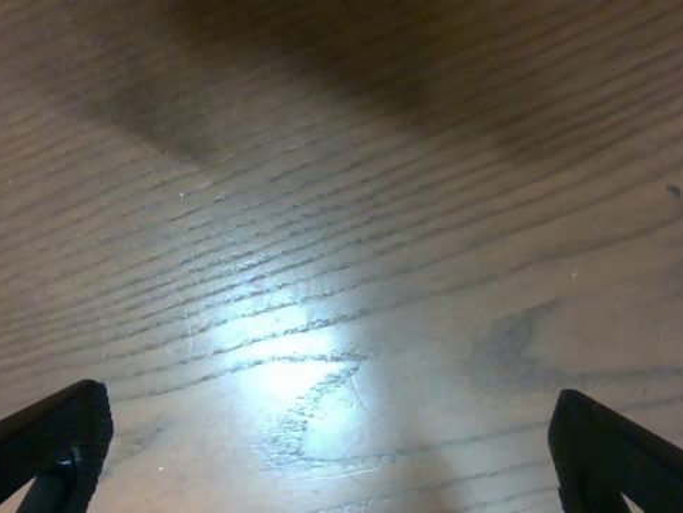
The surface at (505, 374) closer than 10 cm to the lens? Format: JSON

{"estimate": false}

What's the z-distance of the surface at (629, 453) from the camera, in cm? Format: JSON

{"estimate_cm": 7.2}

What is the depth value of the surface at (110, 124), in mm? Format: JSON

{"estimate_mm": 143}

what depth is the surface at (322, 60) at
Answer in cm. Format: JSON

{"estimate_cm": 14.0}

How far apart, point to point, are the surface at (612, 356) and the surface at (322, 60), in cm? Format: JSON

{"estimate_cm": 15.3}

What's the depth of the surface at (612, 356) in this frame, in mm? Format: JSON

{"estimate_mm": 181}

